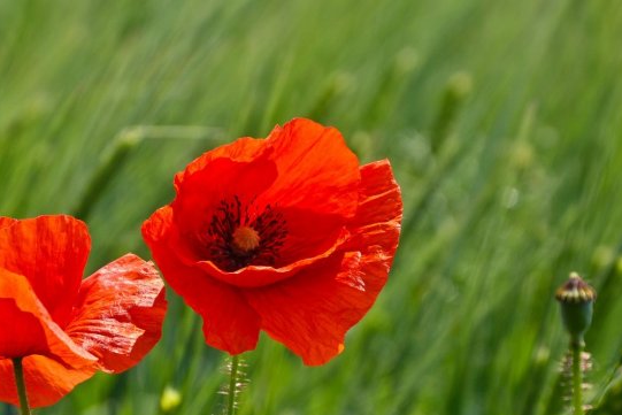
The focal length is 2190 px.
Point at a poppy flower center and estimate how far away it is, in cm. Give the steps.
Position in the image: (244, 236)
Opposite edges: (208, 238), (285, 232)
Size in the image = sqrt((285 - 208)**2 + (238 - 232)**2) = 77 px
Actual size ~ 2.1 cm
Distance from the camera = focal length * actual size / size in the image = 2190 * 2.1 / 77 = 59.7 cm
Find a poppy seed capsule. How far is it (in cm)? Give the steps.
Position in the image: (576, 305)
Opposite edges: (574, 273), (577, 336)
Size in the image = sqrt((577 - 574)**2 + (336 - 273)**2) = 63 px
Actual size ~ 1.5 cm
Distance from the camera = focal length * actual size / size in the image = 2190 * 1.5 / 63 = 52.1 cm
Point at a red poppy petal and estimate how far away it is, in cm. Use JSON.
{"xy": [8, 322], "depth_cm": 52.8}
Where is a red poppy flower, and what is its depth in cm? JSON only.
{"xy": [21, 308], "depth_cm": 52.3}
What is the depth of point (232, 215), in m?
0.592
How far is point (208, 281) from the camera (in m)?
0.551
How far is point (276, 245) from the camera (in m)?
0.590
